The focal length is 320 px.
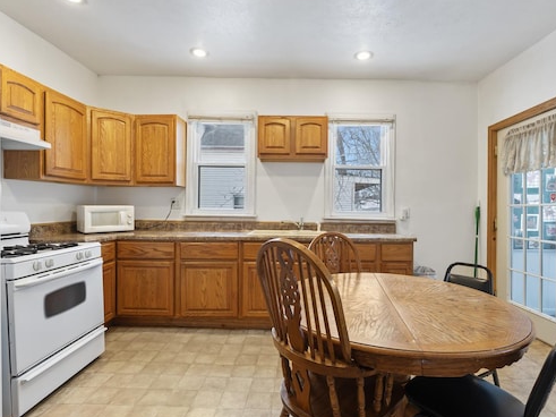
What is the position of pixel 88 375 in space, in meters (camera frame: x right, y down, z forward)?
(-1.30, 1.16, 2.24)

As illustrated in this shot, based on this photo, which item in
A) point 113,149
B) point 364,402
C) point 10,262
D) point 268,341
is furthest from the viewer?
point 113,149

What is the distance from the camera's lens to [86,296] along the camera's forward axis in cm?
232

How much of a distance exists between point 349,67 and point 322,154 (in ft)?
3.06

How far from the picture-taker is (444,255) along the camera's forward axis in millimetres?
3495

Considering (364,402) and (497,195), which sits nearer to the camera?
(364,402)

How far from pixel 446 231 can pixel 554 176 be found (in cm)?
117

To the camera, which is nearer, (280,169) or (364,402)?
(364,402)

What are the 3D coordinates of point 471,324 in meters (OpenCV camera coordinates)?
(0.71, 0.43, 1.12)

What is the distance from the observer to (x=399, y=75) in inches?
136

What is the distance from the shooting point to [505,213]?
3.10 m

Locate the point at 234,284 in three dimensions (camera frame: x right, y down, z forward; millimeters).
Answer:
(-399, 725, 3014)

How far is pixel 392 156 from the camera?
3586 mm

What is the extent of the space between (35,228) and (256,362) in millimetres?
2283

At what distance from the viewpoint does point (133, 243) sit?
3.07 metres

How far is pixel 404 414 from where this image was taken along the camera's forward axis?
147cm

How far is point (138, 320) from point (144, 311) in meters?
0.17

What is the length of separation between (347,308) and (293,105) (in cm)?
281

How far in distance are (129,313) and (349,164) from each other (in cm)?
273

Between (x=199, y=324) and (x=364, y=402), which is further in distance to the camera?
(x=199, y=324)

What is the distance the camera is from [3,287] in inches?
69.2

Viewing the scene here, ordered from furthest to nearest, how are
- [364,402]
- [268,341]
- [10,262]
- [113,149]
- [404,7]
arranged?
[113,149] → [268,341] → [404,7] → [10,262] → [364,402]

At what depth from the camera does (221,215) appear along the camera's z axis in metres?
3.66
